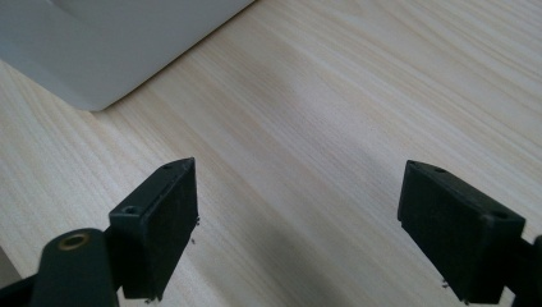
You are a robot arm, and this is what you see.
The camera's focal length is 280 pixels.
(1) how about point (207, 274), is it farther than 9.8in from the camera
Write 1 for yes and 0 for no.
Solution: 0
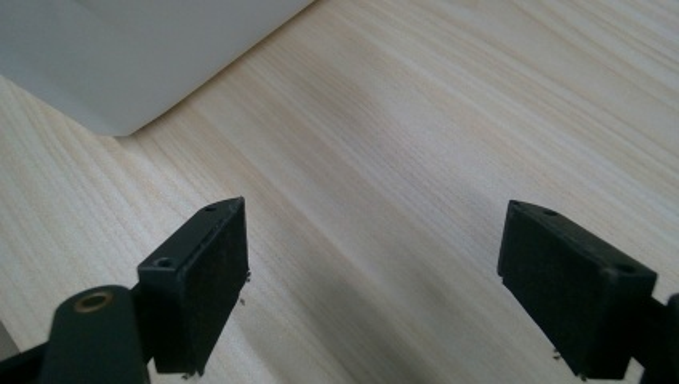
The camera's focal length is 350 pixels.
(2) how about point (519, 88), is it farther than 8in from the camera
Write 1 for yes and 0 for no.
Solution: 0
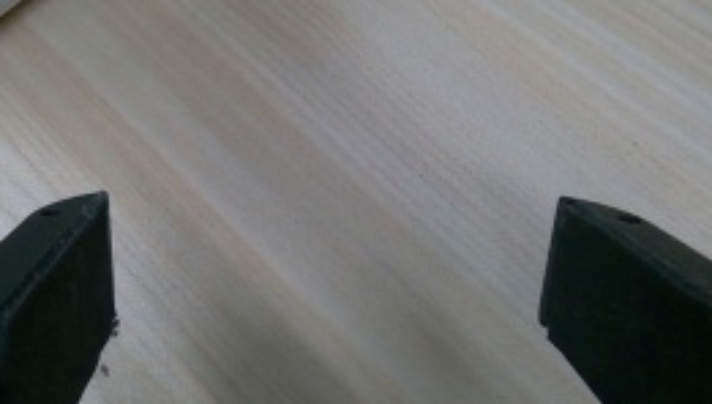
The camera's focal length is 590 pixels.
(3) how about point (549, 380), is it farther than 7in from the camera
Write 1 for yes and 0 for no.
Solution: 0
